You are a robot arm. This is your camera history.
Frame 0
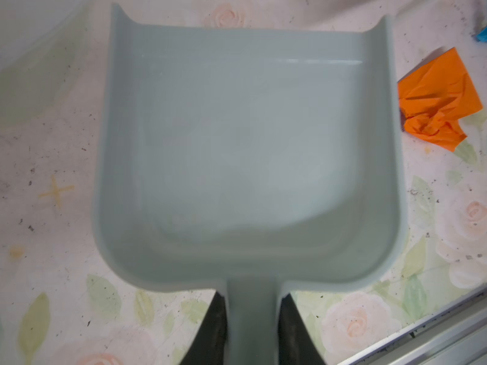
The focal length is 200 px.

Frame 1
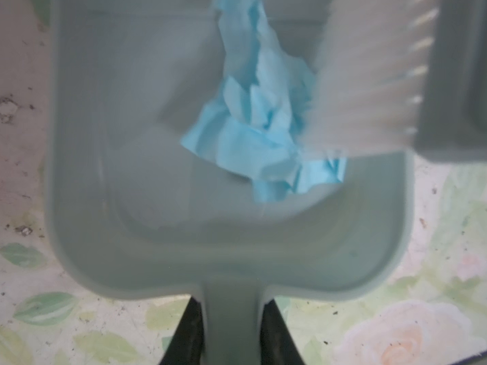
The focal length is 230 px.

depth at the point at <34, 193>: 4.2in
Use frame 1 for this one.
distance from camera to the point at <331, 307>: 5.5in
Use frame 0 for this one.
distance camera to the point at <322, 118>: 4.0in
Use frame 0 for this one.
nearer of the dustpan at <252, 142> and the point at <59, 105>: the dustpan at <252, 142>
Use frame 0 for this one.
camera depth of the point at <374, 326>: 9.2in
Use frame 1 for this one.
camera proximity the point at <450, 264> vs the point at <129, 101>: the point at <129, 101>
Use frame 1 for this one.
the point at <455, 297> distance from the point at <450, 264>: 0.9in
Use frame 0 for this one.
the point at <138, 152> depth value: 4.0in
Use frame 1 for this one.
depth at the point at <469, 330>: 6.0in
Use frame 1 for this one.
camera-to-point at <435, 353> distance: 6.2in
